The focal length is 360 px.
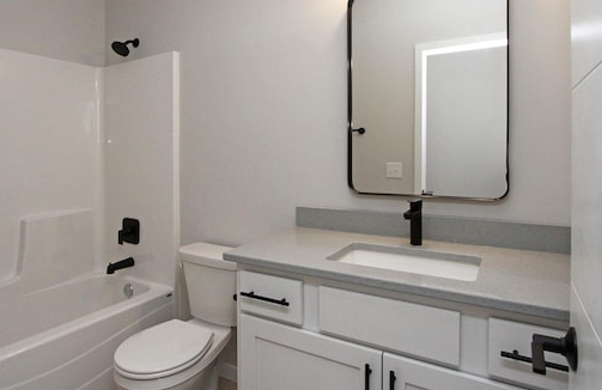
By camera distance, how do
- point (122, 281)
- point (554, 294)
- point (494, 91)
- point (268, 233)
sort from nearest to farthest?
point (554, 294) → point (494, 91) → point (268, 233) → point (122, 281)

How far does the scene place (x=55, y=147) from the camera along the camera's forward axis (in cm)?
222

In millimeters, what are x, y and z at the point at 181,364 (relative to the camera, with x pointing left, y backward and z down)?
(489, -1474, 682)

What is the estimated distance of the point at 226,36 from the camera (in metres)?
1.98

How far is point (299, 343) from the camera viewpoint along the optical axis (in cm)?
125

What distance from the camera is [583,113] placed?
0.55 m

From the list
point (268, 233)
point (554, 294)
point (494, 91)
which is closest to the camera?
point (554, 294)

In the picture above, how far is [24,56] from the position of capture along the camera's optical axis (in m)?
2.04

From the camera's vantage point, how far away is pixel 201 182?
7.00 feet

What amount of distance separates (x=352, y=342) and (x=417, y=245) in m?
0.49

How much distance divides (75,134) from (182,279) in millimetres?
1225

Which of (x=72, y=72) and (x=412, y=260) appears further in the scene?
(x=72, y=72)

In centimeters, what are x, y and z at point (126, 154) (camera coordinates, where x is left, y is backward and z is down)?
(119, -236, -27)

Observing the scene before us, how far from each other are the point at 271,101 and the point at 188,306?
1.35m

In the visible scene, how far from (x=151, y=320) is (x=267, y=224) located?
881 mm

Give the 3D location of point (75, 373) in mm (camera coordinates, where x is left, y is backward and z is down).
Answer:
(1051, -1659, 831)

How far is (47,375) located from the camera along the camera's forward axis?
154 cm

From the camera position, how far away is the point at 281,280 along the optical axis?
4.19ft

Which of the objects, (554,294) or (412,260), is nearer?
(554,294)

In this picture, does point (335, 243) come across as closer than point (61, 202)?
Yes

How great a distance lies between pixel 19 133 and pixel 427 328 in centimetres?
238

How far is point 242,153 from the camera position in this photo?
78.1 inches

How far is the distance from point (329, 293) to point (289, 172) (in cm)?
80
